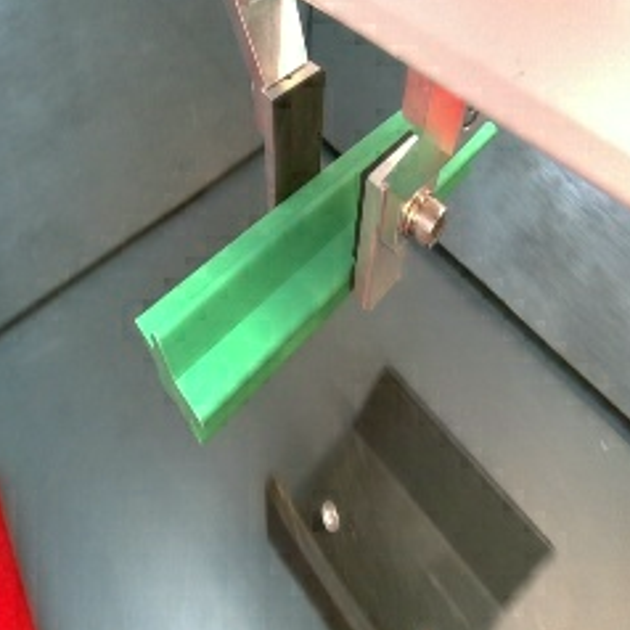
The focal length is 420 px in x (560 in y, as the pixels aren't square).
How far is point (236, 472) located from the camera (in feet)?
0.868

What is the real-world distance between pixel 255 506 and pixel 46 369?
0.166 m

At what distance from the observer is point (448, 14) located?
0.068 meters

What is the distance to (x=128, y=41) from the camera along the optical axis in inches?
12.57

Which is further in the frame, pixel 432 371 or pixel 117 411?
pixel 432 371

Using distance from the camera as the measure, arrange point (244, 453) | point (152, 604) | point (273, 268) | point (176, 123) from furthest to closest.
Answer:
point (176, 123)
point (244, 453)
point (152, 604)
point (273, 268)

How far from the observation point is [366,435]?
0.274m

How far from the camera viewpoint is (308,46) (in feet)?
1.362

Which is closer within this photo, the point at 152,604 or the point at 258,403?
the point at 152,604

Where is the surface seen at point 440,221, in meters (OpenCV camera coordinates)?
(0.037, -0.021, 0.122)

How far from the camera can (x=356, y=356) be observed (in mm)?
312

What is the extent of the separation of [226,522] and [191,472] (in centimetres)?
3.3

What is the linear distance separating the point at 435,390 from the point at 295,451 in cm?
10.9

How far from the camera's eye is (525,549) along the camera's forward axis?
0.230 metres

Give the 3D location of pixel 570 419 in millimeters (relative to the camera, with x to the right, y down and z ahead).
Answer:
(186, 57, 304)

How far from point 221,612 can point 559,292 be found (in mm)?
290

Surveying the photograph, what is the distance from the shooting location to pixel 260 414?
0.284 m

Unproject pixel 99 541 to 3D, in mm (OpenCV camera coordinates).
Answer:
(-128, 101, 238)

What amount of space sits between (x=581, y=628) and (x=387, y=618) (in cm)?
11.7

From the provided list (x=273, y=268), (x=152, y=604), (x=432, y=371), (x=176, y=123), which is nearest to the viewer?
(x=273, y=268)

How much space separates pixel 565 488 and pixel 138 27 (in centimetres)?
40.4

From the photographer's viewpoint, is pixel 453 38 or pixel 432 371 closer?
pixel 453 38

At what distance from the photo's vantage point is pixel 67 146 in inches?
11.88
